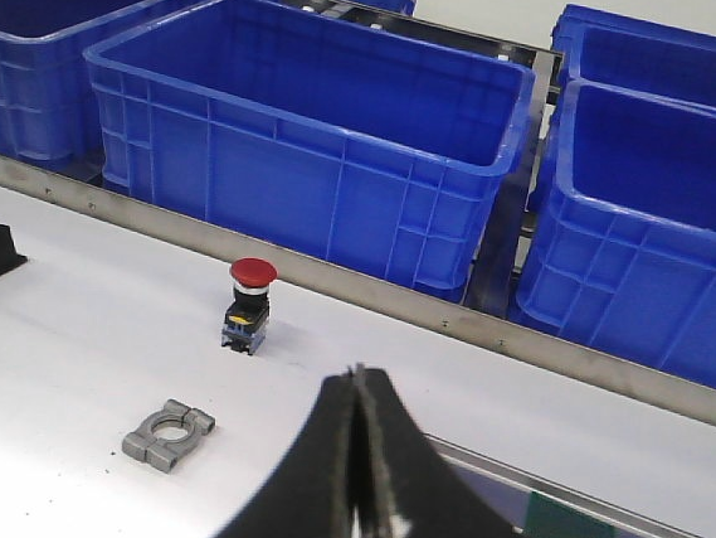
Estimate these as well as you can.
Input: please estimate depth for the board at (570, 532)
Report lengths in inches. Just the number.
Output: 17.3
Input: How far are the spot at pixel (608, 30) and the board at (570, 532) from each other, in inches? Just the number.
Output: 33.3
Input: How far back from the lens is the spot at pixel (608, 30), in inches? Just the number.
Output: 39.8
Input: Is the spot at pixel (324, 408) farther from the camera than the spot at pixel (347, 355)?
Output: no
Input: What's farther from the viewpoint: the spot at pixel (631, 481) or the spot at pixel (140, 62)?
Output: spot at pixel (140, 62)
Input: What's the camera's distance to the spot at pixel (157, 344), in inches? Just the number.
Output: 20.7
